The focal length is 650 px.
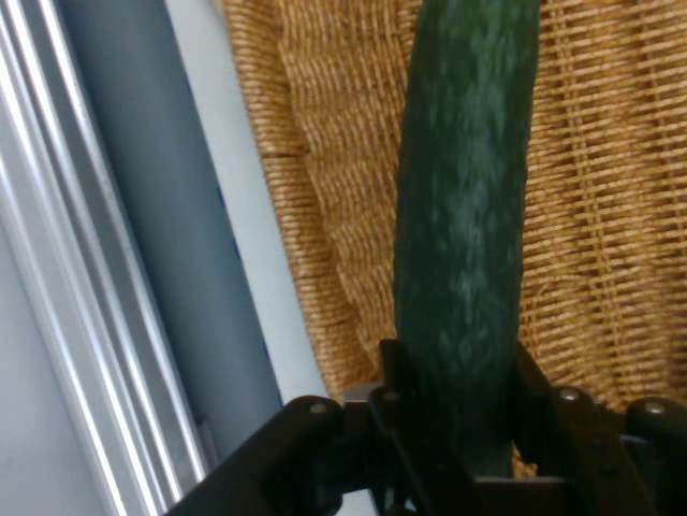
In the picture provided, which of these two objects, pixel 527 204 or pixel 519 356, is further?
pixel 527 204

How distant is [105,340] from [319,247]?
266 mm

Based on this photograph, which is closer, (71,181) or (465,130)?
(465,130)

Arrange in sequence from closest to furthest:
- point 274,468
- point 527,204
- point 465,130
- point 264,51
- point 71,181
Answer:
1. point 274,468
2. point 465,130
3. point 264,51
4. point 527,204
5. point 71,181

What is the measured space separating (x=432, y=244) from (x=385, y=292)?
4.47 inches

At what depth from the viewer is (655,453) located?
0.13 metres

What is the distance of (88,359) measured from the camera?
45.9 cm

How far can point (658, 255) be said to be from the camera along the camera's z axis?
10.16 inches

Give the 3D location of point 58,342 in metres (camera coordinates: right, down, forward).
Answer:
(-0.201, 0.060, 0.461)

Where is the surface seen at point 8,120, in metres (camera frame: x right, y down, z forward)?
(-0.217, -0.088, 0.423)

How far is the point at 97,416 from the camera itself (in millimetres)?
468

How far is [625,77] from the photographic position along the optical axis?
0.25 meters

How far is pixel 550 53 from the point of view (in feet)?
0.82

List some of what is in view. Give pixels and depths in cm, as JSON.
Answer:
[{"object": "basket", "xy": [601, 215], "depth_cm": 25.9}, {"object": "cucumber", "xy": [467, 247], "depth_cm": 14.8}]

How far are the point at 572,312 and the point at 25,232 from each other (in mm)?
361

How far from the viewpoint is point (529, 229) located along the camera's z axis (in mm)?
265

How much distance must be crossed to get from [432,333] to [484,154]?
0.04 meters

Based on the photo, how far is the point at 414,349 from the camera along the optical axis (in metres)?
0.16
